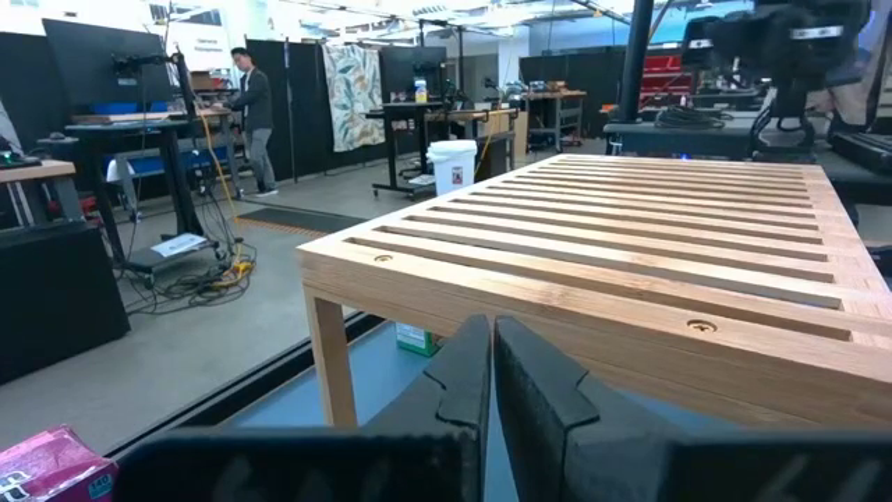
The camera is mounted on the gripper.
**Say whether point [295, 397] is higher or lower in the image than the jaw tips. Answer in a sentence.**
In the image, point [295, 397] appears lower than the jaw tips.

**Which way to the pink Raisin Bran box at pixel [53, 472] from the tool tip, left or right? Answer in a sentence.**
With the gripper as reference, the pink Raisin Bran box sits to the left.

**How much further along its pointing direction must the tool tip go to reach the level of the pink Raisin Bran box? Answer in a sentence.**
The approach-axis offset between the TCP and the pink Raisin Bran box is 2.7 cm.

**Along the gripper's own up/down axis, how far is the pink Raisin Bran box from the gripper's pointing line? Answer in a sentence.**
Viewed through the wrist-mounted camera, the pink Raisin Bran box is displaced vertically from the gripper's boresight by 7.2 cm down.

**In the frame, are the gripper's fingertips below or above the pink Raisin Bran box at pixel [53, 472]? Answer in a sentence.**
The gripper's fingertips appear above the pink Raisin Bran box at pixel [53, 472] in the frame.

